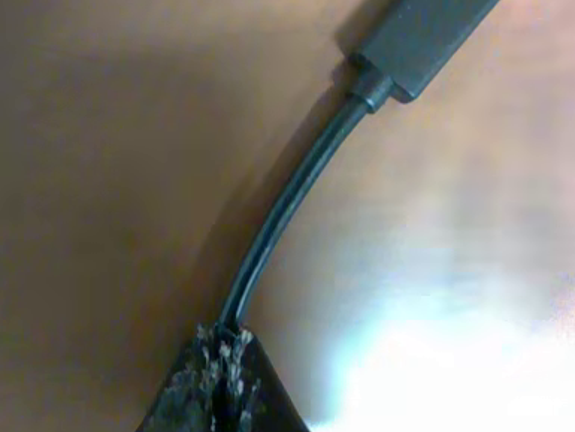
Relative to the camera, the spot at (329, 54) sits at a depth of 9.8 centimetres.
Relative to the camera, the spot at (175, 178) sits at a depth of 9.5 centimetres.
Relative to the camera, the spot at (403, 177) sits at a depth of 10.2 centimetres.
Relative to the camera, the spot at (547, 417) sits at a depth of 11.0 centimetres.
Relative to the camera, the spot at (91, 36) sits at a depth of 9.1 centimetres.
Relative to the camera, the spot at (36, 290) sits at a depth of 9.3 centimetres.
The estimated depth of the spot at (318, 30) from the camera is 9.7 centimetres.
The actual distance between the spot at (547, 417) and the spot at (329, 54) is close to 8.7 centimetres.
